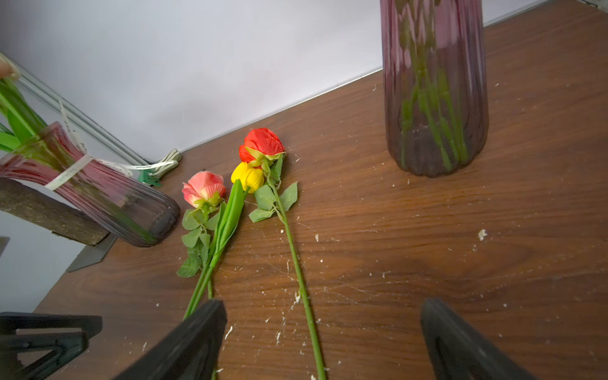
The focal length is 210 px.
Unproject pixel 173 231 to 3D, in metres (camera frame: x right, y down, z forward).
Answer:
(-0.281, 0.079, 0.438)

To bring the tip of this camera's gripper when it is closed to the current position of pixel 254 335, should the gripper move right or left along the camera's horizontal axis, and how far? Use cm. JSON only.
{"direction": "left", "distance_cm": 6.1}

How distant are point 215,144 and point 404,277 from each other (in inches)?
23.59

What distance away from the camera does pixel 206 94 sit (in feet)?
1.859

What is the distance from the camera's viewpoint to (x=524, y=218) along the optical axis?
18.4cm

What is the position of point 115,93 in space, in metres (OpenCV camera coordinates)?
(-0.549, -0.253, 0.597)

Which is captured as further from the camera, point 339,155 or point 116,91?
point 116,91

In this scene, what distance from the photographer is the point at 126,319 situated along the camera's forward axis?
0.341m

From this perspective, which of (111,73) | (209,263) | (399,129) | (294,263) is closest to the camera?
(399,129)

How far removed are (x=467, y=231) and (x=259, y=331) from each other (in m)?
0.229

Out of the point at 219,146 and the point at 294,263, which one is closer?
the point at 294,263

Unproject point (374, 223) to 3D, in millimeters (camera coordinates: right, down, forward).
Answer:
(73, 36, 245)

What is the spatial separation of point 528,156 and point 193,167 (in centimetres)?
66.9

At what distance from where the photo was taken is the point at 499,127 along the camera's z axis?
246 mm

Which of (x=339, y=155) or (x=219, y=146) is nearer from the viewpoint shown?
(x=339, y=155)

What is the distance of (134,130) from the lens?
2.269 feet

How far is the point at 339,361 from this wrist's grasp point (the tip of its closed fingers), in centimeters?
12.5

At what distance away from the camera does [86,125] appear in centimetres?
69.0

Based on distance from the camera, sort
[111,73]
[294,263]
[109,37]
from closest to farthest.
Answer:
[294,263]
[109,37]
[111,73]

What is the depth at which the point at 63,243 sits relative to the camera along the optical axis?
1.987 feet

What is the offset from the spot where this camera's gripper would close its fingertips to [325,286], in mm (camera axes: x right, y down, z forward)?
(16, 45, 131)

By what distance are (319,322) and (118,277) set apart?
45.5 cm

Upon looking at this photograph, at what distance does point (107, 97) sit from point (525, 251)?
36.38 inches

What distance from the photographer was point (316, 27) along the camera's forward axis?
0.423 metres

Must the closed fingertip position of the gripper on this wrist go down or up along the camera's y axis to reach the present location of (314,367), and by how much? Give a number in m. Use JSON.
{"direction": "down", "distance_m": 0.096}

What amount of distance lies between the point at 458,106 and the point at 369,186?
0.405 feet

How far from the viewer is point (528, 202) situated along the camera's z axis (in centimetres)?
18.9
